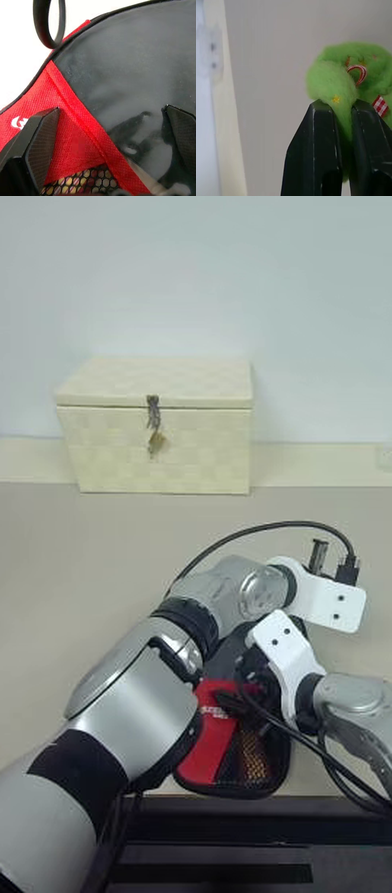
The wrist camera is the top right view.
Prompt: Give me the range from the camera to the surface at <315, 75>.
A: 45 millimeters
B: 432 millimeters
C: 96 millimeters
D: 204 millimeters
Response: C

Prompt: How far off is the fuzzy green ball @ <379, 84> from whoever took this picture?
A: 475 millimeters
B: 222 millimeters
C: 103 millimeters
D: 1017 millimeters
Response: C

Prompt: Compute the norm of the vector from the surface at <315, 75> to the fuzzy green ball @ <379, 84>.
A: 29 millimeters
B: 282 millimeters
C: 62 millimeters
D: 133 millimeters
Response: A

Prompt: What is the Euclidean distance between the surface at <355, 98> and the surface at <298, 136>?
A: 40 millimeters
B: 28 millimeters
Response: B

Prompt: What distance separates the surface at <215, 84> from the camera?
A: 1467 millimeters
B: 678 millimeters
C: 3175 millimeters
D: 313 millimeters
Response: B

